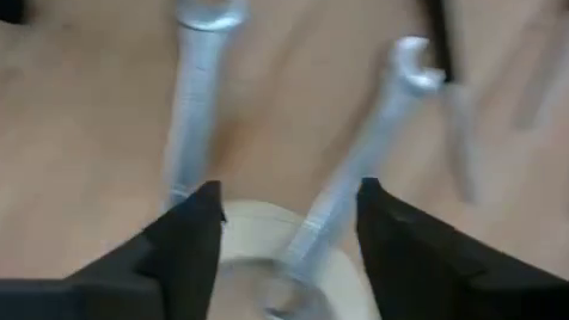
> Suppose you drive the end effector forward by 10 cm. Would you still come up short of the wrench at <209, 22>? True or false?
False.
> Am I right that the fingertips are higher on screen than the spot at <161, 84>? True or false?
False.
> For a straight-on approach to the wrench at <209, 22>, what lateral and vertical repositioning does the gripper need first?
Roughly 3 cm left and 4 cm up.
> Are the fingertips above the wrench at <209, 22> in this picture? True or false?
False.
